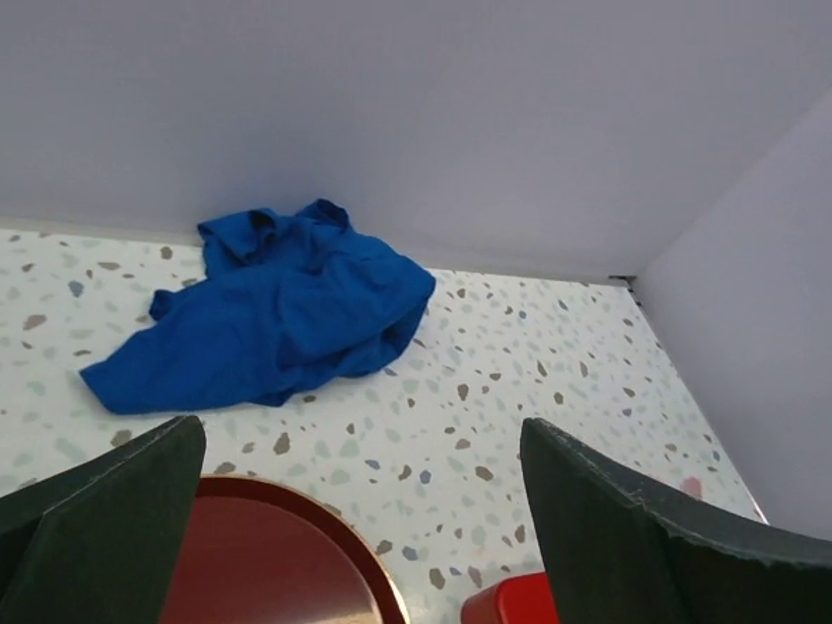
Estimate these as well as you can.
- the plate @ (x=286, y=576) offset from fingertips along pointing direction (cm): 7.5
- the plate @ (x=286, y=576) left-right relation to gripper: left
